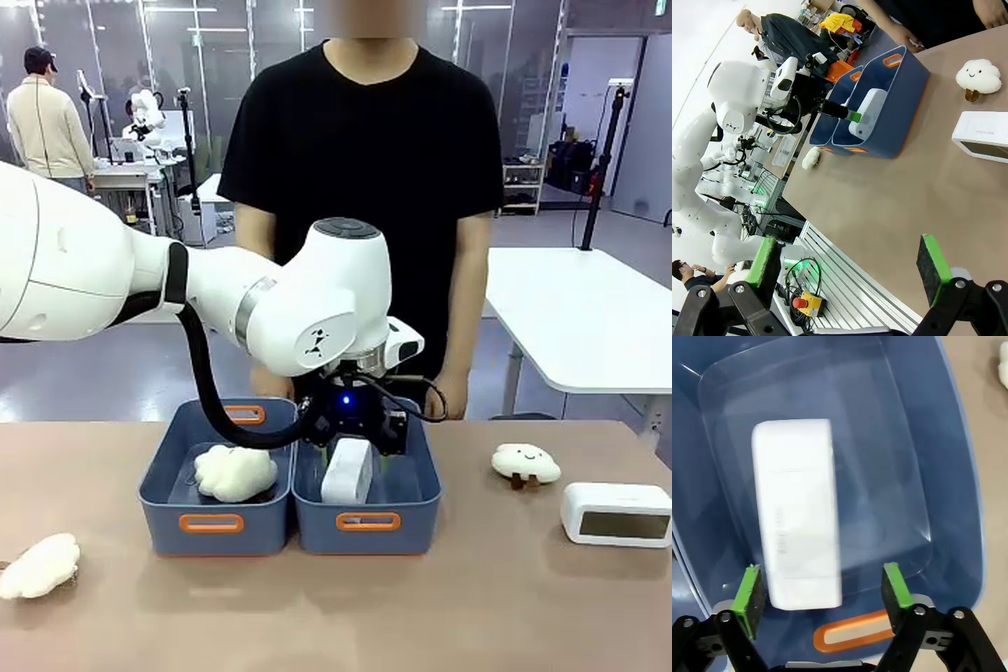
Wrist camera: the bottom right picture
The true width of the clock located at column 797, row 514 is 52 mm.
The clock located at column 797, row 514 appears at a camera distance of 164 mm.
